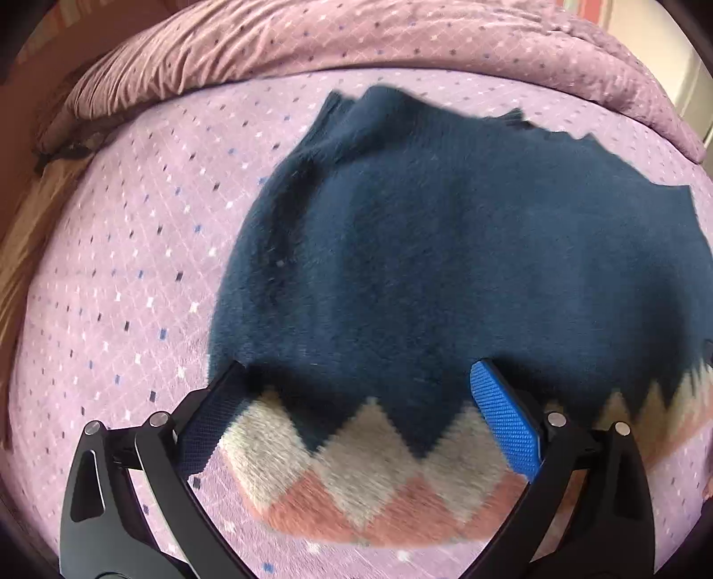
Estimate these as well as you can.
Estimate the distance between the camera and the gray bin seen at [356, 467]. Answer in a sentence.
I can't find the gray bin in this picture.
Where in the image do you see the bed sheet, and how far from the camera (in cm)?
[125, 285], 19.5 cm
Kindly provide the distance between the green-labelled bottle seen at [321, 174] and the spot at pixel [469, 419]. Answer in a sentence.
There isn't a green-labelled bottle in this view.
Can you tell how far the spot at pixel [460, 63] is from the camera? Answer in a sentence.
In this image, the depth of the spot at pixel [460, 63] is roughly 28.8 cm.
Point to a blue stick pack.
I don't see any blue stick pack in this image.
Find the sweater. Give the pixel, then the depth in cm.
[446, 250], 13.2 cm
